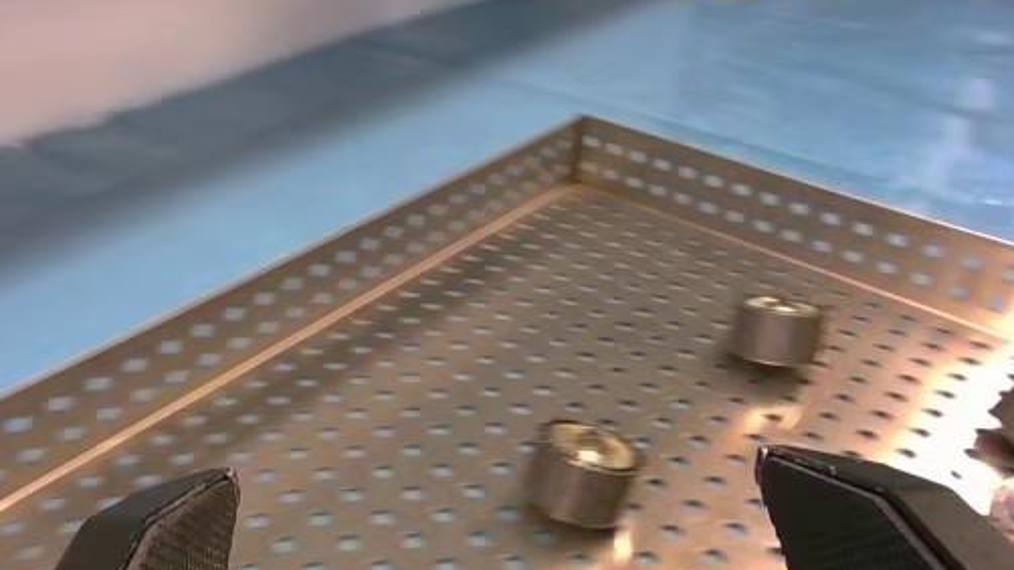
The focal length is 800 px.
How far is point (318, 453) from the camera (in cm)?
29.8
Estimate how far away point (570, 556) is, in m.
0.266
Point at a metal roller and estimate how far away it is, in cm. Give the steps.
Pixel: (584, 469)
Edge pixels: (533, 459), (627, 490)
Apparent size = √((627 − 533)² + (490 − 459)²) = 99 px
Actual size ≈ 3.2 cm
Depth = focal length × actual size ÷ apparent size = 800 × 3.2 ÷ 99 = 25.9 cm
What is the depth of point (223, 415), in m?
0.312
